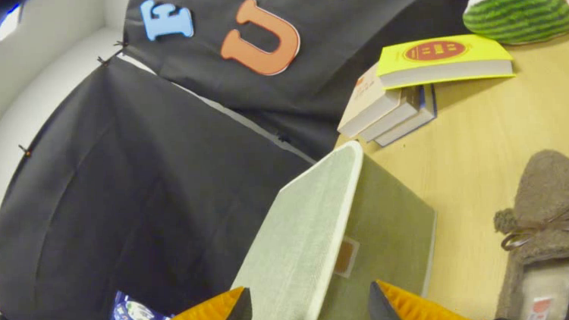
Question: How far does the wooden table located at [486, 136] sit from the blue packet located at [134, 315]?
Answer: 112.0 centimeters

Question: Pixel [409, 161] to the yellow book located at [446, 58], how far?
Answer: 24.6 centimeters

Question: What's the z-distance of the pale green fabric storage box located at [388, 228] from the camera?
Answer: 23.1 centimeters

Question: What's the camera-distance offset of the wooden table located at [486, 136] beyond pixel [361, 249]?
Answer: 7.8 centimeters

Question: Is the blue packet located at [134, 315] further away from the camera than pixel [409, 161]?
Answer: yep

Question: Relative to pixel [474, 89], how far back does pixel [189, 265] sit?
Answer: 58.2 centimeters

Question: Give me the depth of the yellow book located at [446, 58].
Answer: 34.5 centimeters

